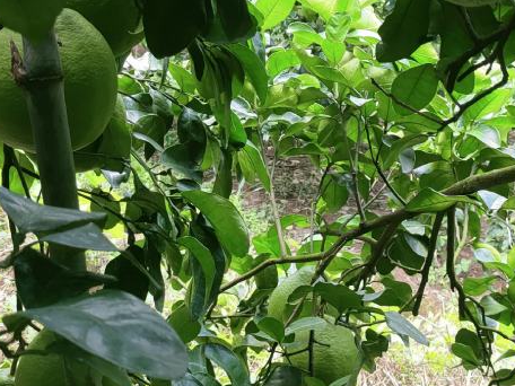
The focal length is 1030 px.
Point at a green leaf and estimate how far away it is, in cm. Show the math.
Location: (118, 333)
Edge pixels: (32, 308), (186, 359)
Apparent size = sqrt((186 - 32)**2 + (359 - 308)**2) = 162 px
True size ~ 8.7 cm
Distance from the camera = focal length * true size / apparent size = 1030 * 8.7 / 162 = 55.3 cm
